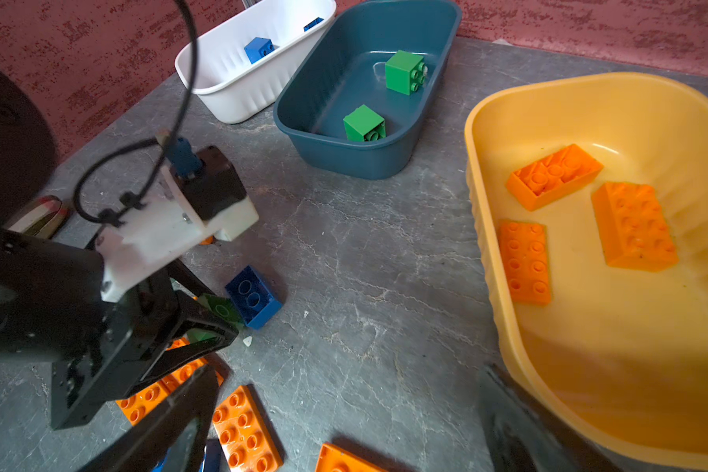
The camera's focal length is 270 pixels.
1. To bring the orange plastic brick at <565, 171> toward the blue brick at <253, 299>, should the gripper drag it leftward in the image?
yes
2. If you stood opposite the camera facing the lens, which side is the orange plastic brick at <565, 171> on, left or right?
left
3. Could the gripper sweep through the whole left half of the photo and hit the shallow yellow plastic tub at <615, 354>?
no
